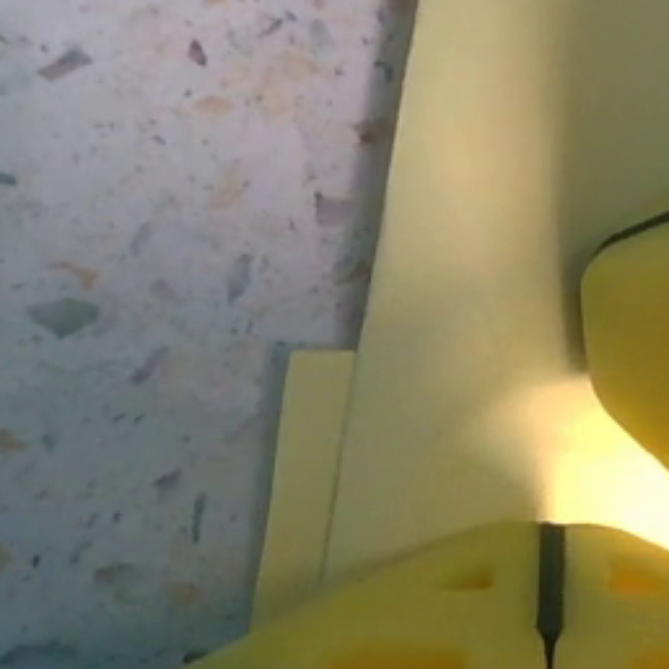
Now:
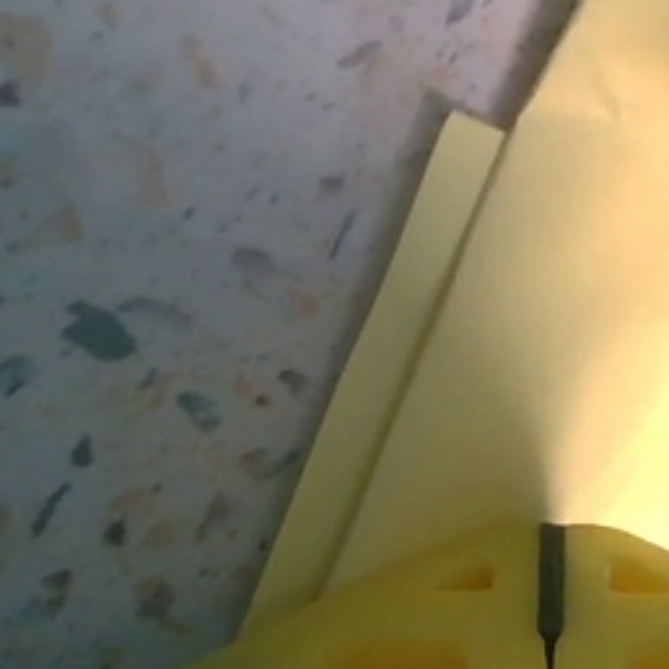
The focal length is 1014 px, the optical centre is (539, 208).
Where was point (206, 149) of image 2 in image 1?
[31, 501]
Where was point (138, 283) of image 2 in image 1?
[11, 636]
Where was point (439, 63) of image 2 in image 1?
[237, 337]
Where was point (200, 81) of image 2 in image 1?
[3, 449]
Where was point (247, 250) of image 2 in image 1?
[107, 568]
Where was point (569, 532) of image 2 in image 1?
on the gripper
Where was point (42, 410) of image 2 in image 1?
out of view
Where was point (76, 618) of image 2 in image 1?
out of view
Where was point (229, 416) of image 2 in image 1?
out of view
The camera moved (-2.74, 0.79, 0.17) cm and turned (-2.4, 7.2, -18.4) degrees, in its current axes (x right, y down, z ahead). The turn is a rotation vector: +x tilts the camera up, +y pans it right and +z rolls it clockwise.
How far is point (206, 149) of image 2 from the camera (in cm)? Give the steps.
Same point in image 1: (31, 501)
Lens distortion: small
Without the rotation = (31, 501) rotated by (2.4, -7.2, 18.4) degrees = (-200, 270)
Parallax in x = -200 − 206 = -406 px
Pixels from centre = -200 − 539 = -739 px
Depth = (focal length × move right − pixels from centre × move ahead) ÷ parallax = (1014 × (-2.74) − (-739) × 0.17) ÷ (-406) = (-2778.36 − (-125.63)) ÷ (-406) = -2652.73 ÷ (-406) = 6.5 cm
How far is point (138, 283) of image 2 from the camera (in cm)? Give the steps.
Same point in image 1: (11, 636)
Lens distortion: too large to triangulate
Depth ≈ 6.4 cm
